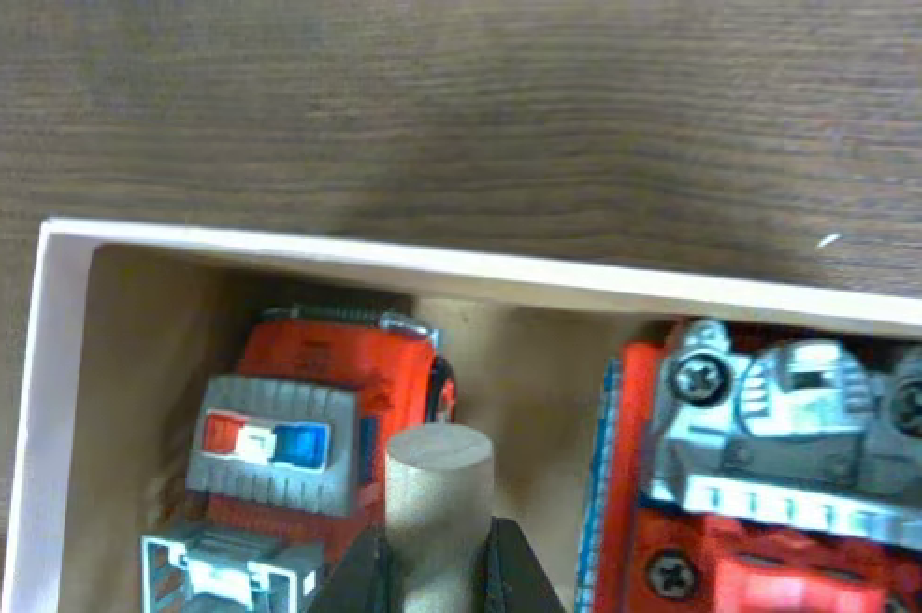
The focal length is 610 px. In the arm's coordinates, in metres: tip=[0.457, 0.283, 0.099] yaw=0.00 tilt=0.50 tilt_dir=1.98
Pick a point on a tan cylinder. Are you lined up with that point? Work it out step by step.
Tan cylinder: at (438, 455)
Spot straight below the gripper: (417, 556)
Error right in the image ~ 0.005 m
Error up in the image ~ 0.017 m
Image right, in the arm's axes = (cos(yaw), sin(yaw)) = (cos(0.00), sin(0.00)) = (1.000, 0.000)
Image up, in the arm's axes = (-sin(yaw), cos(yaw)) = (0.000, 1.000)
Move = error right * image right + error up * image up = 0.005 * (1.000, 0.000) + 0.017 * (0.000, 1.000) = (0.005, 0.017) m
Goal = tip + move = (0.457, 0.283) + (0.005, 0.017) = (0.462, 0.300) m
Distance to move = sqrt(0.005**2 + 0.017**2) = 0.018 m
Lined up (within 0.02 m)? 0.018 < 0.02, so yes
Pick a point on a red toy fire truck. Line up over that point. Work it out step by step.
Red toy fire truck: at (767, 477)
Spot straight below the gripper: (417, 556)
Error right in the image ~ 0.064 m
Error up in the image ~ 0.006 m
Image right, in the arm's axes = (cos(yaw), sin(yaw)) = (cos(0.00), sin(0.00)) = (1.000, 0.000)
Image up, in the arm's axes = (-sin(yaw), cos(yaw)) = (0.000, 1.000)
Move = error right * image right + error up * image up = 0.064 * (1.000, 0.000) + 0.006 * (0.000, 1.000) = (0.064, 0.006) m
Goal = tip + move = (0.457, 0.283) + (0.064, 0.006) = (0.521, 0.289) m
Distance to move = sqrt(0.064**2 + 0.006**2) = 0.064 m
Lined up already (within 0.02 m)? 0.064 >= 0.02, so no
